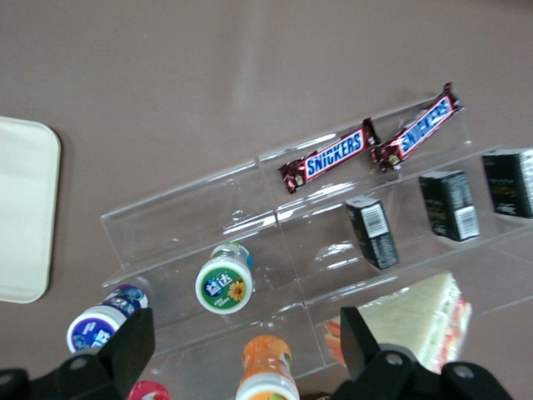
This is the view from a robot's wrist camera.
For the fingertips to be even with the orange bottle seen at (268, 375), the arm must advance 0.104 meters.
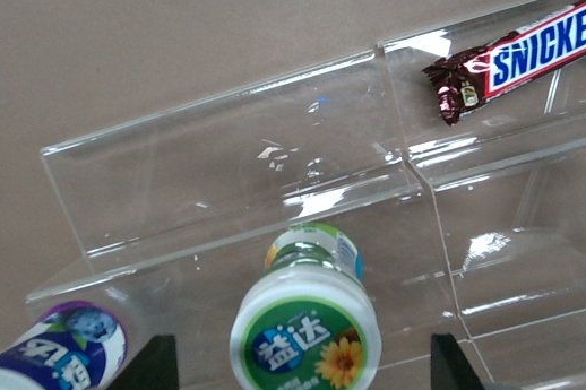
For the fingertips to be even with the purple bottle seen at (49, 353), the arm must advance 0.037 meters.
